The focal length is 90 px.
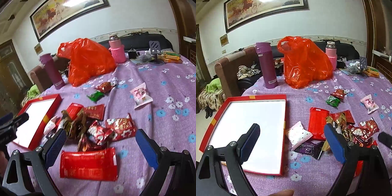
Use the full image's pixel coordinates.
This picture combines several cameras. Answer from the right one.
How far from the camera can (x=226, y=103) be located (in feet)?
1.047

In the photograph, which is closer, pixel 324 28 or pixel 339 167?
pixel 339 167

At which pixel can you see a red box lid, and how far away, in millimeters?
[281, 96], 336 millimeters

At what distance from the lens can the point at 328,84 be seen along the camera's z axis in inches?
16.18

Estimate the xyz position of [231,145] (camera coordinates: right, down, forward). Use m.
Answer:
(-0.054, 0.042, 0.060)

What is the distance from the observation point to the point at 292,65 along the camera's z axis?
0.429 metres

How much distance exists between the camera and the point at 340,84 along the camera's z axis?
1.312 ft

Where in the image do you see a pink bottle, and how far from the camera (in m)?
(331, 54), 0.484 m

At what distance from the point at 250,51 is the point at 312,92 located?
167.3 cm

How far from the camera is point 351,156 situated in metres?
0.052

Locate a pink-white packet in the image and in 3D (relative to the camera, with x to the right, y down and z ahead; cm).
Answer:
(298, 134), at (1.0, 8.6, 20.9)

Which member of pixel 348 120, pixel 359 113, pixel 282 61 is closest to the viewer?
pixel 348 120

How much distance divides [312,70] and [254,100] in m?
0.280

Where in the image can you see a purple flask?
[266, 64]

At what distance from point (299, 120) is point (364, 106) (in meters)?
0.250

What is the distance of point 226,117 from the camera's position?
0.281m

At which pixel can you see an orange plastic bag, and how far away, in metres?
(305,63), 0.386 metres

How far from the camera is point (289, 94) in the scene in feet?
1.167

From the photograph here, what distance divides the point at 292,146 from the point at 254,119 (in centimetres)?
15.3

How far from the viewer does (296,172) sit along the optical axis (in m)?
0.149

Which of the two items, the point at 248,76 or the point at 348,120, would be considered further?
the point at 248,76

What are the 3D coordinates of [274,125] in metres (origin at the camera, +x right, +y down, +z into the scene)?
(-0.055, 0.079, 0.255)
